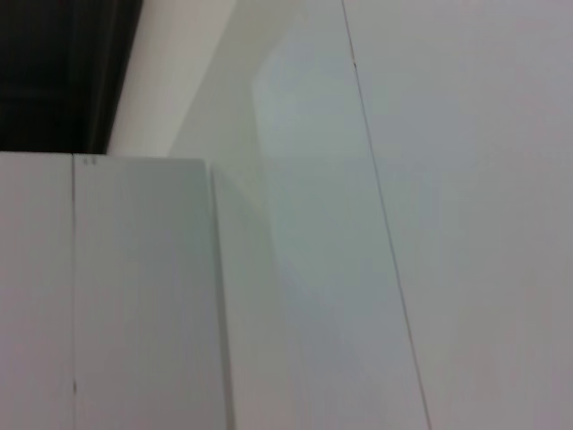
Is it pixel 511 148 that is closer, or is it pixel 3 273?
pixel 511 148

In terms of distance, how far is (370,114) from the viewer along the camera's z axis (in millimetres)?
769

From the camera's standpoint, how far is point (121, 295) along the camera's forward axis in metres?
1.40

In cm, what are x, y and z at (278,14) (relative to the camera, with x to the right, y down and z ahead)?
(-2.7, -39.0, 105.4)

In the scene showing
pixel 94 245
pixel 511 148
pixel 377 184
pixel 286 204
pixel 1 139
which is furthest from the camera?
pixel 1 139

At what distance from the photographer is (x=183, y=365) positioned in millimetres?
1374

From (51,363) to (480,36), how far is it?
118.8cm

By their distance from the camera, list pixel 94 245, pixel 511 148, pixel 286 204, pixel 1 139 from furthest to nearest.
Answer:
1. pixel 1 139
2. pixel 94 245
3. pixel 286 204
4. pixel 511 148

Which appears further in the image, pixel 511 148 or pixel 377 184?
pixel 377 184

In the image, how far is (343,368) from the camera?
0.86m

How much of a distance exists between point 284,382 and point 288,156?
446mm

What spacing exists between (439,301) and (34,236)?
1.12 metres

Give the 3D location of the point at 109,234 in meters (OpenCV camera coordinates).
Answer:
(-0.486, 0.047, 1.448)

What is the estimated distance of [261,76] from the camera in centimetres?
113.9

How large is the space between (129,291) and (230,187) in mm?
380

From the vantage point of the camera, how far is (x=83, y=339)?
1338 millimetres

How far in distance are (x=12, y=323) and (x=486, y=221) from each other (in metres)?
1.17

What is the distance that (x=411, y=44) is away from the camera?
2.213 ft

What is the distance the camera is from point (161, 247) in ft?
4.82

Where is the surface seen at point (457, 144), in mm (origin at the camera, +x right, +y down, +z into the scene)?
(185, -81, 614)

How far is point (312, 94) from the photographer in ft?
3.04

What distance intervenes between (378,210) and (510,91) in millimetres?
262

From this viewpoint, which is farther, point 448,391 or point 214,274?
point 214,274
